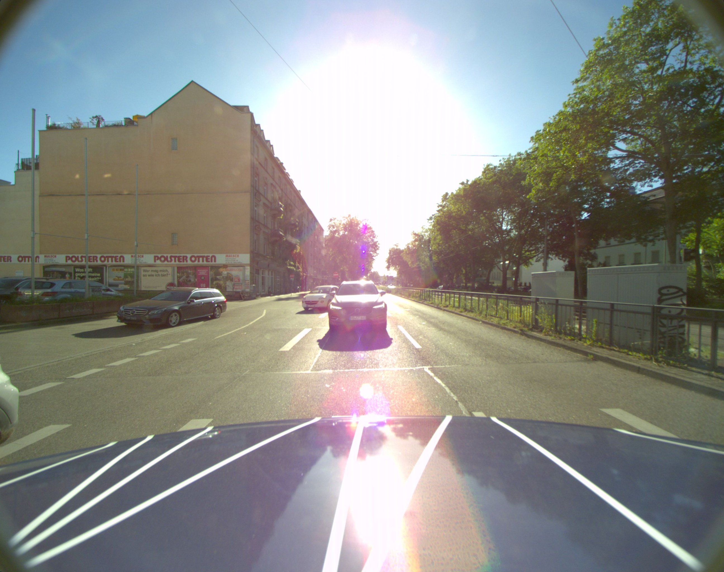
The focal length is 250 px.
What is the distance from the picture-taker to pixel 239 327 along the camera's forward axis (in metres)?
10.5

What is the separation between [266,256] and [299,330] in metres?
23.5

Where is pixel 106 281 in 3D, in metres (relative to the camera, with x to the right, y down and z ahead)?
(-28.12, -0.81, 27.79)

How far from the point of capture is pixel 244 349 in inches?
270

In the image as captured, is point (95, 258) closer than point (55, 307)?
No

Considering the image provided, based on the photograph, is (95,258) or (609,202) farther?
(95,258)

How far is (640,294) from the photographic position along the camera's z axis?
474 centimetres

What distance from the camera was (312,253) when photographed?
58.7 metres

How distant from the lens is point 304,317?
13.1 m

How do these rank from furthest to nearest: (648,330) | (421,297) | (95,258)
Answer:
1. (95,258)
2. (421,297)
3. (648,330)

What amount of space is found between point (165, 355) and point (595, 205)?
35380 millimetres

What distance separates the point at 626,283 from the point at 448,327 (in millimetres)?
4880

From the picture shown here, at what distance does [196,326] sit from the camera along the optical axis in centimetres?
1089

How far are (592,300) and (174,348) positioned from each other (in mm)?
10688

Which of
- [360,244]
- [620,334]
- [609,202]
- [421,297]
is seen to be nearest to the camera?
[620,334]

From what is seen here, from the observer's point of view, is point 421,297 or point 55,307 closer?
point 55,307

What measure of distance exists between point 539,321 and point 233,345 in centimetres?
876

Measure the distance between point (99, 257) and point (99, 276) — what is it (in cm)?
210

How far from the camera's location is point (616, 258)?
4136cm

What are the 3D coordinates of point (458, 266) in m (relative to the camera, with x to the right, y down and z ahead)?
(23.63, -5.50, 63.41)

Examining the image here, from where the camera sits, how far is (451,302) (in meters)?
15.0

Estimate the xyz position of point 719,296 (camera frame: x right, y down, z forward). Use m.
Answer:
(38.62, 0.79, 27.54)

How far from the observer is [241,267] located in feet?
86.3
